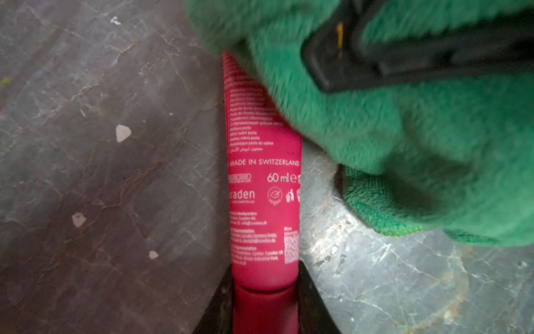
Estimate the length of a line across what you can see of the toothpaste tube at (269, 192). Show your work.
True size ~ 3.1 cm
Edge pixels: (229, 194), (300, 192)
Apparent size = sqrt((300 - 229)**2 + (194 - 192)**2) = 71 px
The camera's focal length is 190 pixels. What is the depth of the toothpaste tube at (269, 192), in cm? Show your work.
Distance = focal length * true size / apparent size = 190 * 3.1 / 71 = 8.3 cm
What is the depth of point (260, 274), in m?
0.072
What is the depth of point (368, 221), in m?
0.096
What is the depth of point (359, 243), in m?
0.100
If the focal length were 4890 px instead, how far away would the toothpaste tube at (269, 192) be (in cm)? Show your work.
Distance = focal length * true size / apparent size = 4890 * 3.1 / 71 = 213.5 cm
